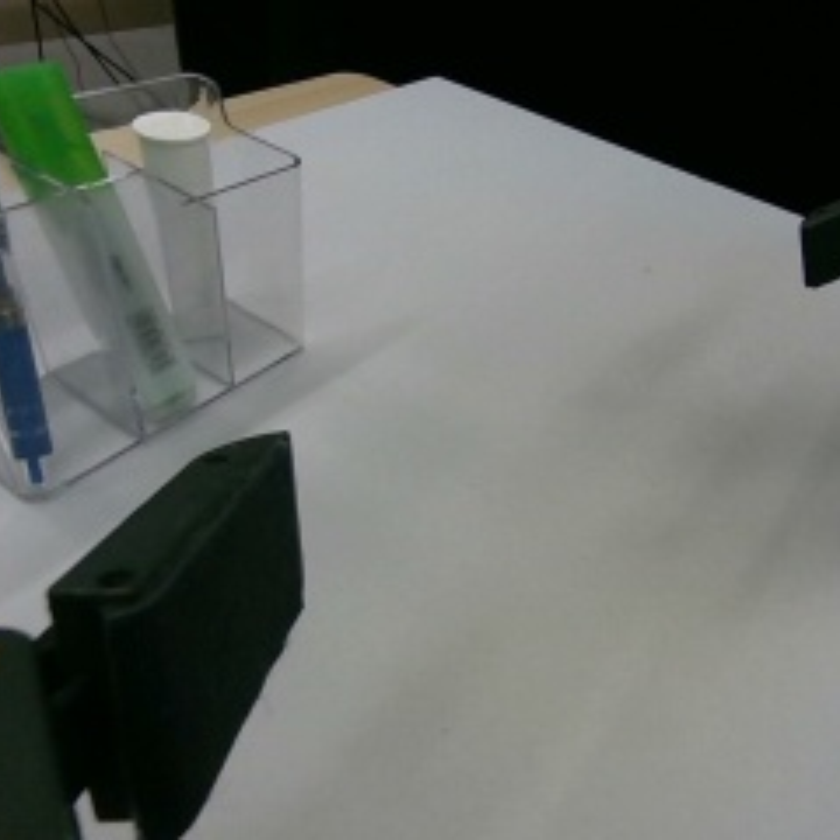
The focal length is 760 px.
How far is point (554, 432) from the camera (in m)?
0.319
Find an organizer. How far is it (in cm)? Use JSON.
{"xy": [218, 232], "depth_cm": 26.1}
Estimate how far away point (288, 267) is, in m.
0.301
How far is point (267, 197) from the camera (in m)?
0.273
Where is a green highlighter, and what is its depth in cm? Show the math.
Location: (26, 89)
Edges: (14, 67), (171, 419)
Apparent span = √((171 − 14)² + (419 − 67)²) = 385 px
Actual span ≈ 12.2 cm
Distance from the camera = focal length × actual span / apparent span = 760 × 12.2 / 385 = 24.1 cm
